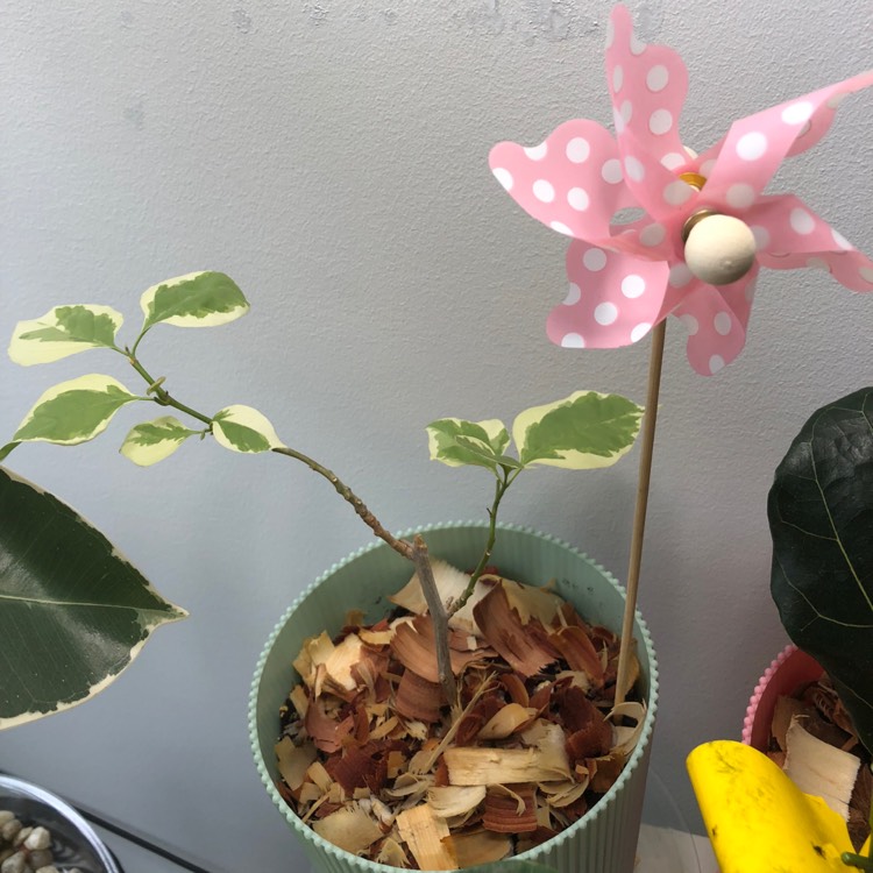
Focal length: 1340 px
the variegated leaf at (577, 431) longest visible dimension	4.3 centimeters.
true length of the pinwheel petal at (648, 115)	5.9 centimeters.
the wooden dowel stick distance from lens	43.5 centimeters.
